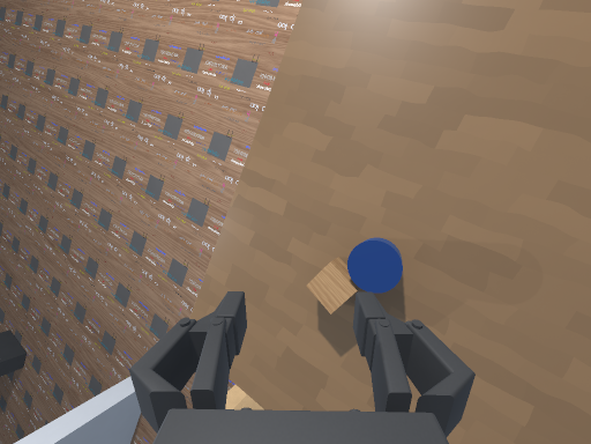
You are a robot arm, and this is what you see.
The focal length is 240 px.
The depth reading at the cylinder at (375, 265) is 199 millimetres.
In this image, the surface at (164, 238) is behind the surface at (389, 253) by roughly 1085 millimetres.
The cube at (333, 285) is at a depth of 216 millimetres.
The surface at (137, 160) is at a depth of 1363 millimetres.
